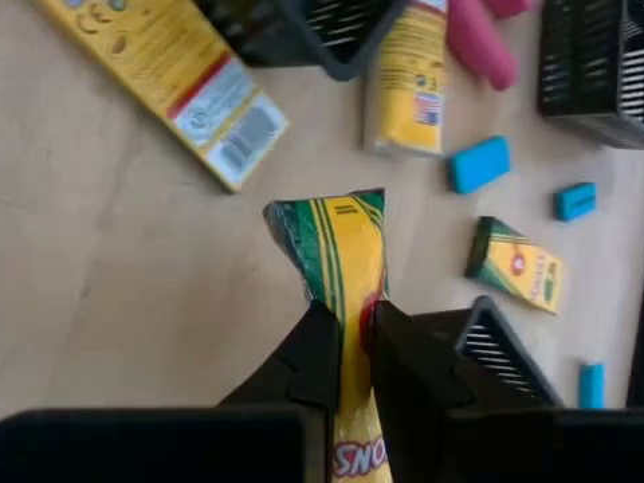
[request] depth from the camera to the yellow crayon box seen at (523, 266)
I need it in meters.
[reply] 0.277 meters
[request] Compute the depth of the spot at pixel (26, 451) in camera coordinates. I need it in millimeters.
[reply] 35 millimeters
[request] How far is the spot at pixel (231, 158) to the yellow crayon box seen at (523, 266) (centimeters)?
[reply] 20.3 centimeters
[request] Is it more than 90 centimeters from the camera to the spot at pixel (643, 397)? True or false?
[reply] False
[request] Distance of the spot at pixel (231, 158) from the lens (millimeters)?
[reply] 160 millimeters
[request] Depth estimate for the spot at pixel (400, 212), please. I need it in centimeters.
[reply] 22.8 centimeters
